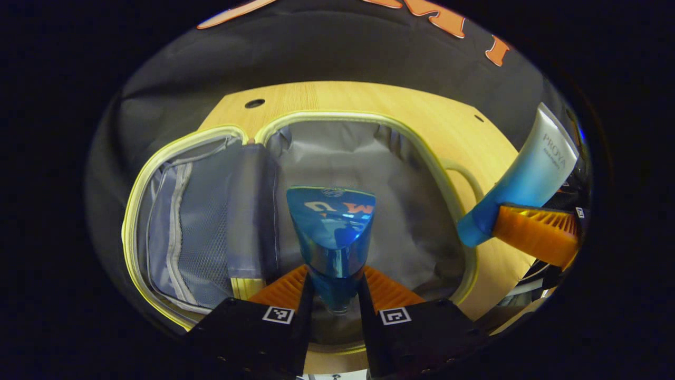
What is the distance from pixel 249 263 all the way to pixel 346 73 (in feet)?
1.970

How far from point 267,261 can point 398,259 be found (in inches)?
5.86

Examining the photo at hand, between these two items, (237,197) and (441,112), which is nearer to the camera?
(237,197)

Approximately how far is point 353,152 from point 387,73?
1.492ft

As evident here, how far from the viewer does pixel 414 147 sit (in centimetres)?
21.6

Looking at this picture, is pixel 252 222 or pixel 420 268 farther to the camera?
pixel 420 268

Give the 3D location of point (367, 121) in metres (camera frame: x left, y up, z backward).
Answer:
(-0.045, 0.123, -0.227)

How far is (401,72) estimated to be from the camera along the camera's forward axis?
1.373 feet

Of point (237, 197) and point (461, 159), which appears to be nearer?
point (237, 197)

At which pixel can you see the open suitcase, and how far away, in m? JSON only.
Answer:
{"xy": [369, 158], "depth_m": 0.256}

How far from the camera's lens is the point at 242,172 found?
0.147 m

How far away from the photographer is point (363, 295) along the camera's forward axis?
0.094 metres

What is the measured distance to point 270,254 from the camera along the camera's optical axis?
0.448ft

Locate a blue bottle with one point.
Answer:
[333, 232]

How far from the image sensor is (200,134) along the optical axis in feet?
0.619

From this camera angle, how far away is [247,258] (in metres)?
0.107

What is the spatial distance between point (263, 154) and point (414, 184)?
0.198m

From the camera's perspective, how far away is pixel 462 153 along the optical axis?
0.367 metres

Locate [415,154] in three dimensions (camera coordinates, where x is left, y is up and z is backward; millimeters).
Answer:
(-112, 63, -218)
